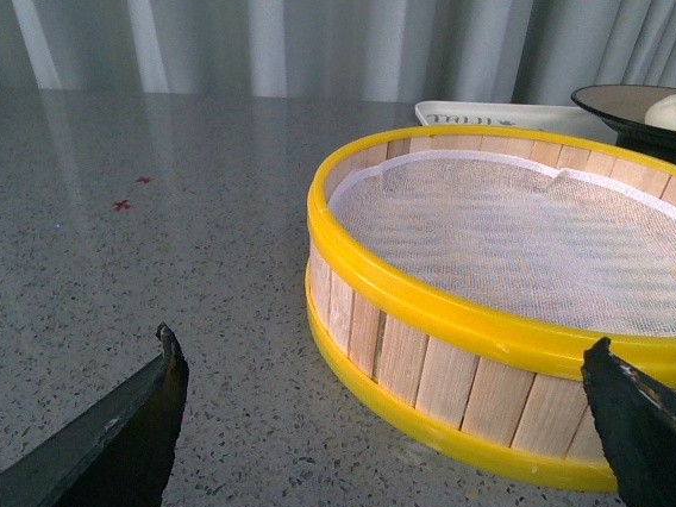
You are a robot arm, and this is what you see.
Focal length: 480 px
Do you think the point at column 423, row 146 or the point at column 0, row 179 is closer to the camera? Use a full sentence. Of the point at column 423, row 146 and the point at column 0, row 179, the camera is closer to the point at column 423, row 146.
Identify the one closer to the camera: the point at column 261, row 492 or the point at column 300, row 217. Use a full sentence. Out of the point at column 261, row 492 and the point at column 300, row 217, closest to the camera is the point at column 261, row 492.
How far from the point at column 423, row 146 is the point at column 0, row 179? Use a full sentence. The point at column 0, row 179 and the point at column 423, row 146 are 0.340 m apart.
If you stretched a string from the point at column 448, row 8 straight to the point at column 385, row 205, how long would it be? Use a full sentence. The distance separating the point at column 448, row 8 and the point at column 385, row 205 is roughly 0.452 m.
Depth-wise, the point at column 92, row 20 or the point at column 385, row 205: which comes first? Use a full sentence. Of the point at column 92, row 20 and the point at column 385, row 205, the camera is closer to the point at column 385, row 205.
